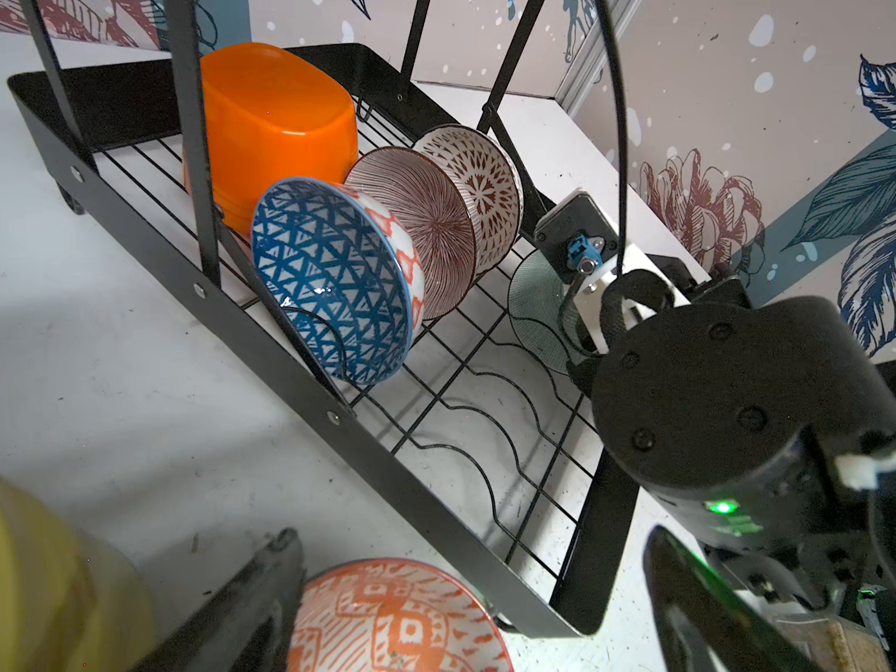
Suppose another picture is butted against this photo's right edge. Is the orange bowl at column 279, row 127 nearer that shared border than the opposite edge?

no

If a marble started at the orange bowl at column 279, row 127 and rolled straight toward the left edge of the photo, would it cross the photo's centre line?

no

